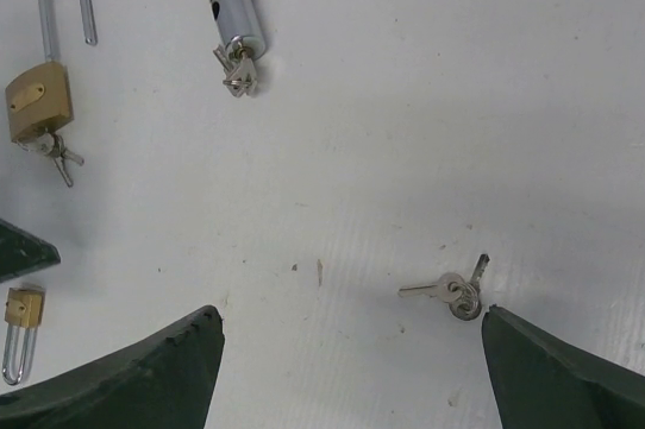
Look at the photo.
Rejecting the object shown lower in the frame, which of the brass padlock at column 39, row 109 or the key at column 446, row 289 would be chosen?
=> The brass padlock
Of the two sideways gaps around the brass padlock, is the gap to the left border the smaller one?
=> Yes
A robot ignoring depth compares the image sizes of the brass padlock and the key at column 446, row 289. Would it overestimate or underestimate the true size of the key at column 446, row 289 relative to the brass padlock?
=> Overestimate
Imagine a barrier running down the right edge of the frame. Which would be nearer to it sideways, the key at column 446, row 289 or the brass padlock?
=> The key
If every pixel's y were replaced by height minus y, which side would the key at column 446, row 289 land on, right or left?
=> Right
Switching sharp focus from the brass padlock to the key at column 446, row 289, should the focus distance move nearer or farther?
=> Nearer
